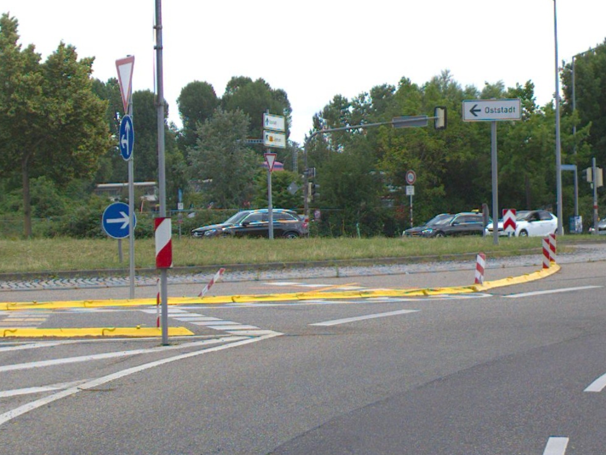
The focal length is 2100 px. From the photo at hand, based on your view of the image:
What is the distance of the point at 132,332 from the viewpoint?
21.5m

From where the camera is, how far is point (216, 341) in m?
20.9

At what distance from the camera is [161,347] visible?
2034cm

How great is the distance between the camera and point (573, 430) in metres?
13.6

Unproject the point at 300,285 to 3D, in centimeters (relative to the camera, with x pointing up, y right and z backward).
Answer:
(-85, -3, -3116)

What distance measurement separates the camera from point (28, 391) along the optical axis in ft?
52.0

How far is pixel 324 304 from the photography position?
2683 centimetres

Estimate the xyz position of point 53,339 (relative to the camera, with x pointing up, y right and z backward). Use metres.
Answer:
(-1.11, -2.49, -20.92)

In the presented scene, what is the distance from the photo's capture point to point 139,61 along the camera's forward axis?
27.7 meters

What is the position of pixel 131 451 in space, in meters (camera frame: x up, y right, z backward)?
(-1.31, -1.01, -12.38)

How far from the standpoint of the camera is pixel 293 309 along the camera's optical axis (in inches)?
1014

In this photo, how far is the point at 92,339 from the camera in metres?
21.0

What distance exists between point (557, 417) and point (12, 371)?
5203mm
